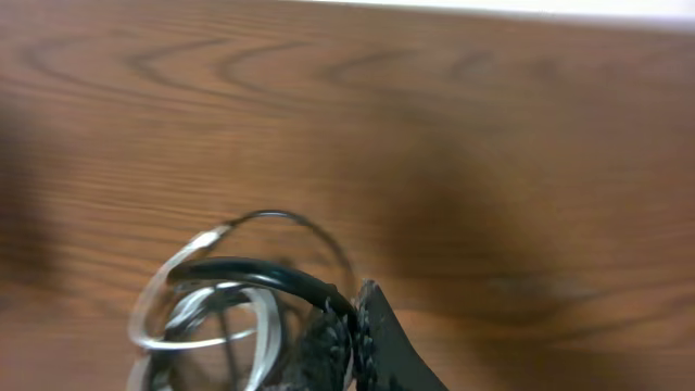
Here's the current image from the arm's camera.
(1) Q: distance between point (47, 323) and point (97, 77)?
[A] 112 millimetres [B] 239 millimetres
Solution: B
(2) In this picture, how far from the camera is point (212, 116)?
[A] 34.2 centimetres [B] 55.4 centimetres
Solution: A
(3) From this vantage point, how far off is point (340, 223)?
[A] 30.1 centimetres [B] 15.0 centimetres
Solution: A
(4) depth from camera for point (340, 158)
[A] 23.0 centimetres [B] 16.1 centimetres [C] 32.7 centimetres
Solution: C
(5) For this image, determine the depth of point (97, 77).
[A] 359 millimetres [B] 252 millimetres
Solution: A
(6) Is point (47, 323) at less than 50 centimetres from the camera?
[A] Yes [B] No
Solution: A
